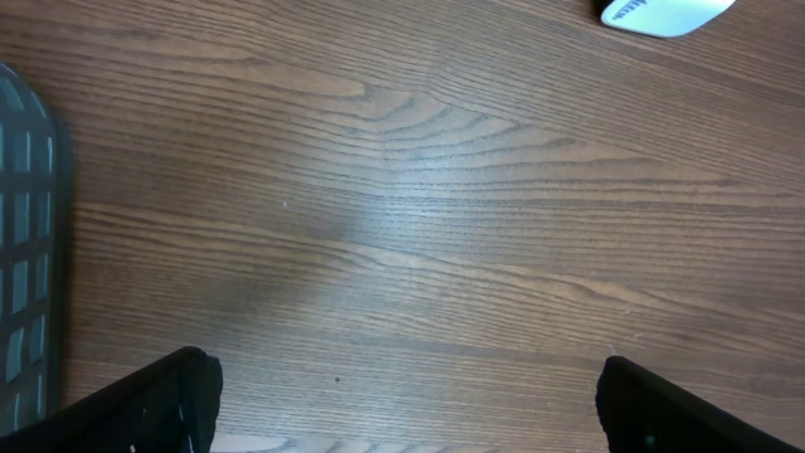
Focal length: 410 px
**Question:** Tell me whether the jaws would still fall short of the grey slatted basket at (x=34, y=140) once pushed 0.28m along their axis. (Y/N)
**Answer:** N

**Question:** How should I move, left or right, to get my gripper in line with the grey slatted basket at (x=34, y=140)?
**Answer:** The answer is left.

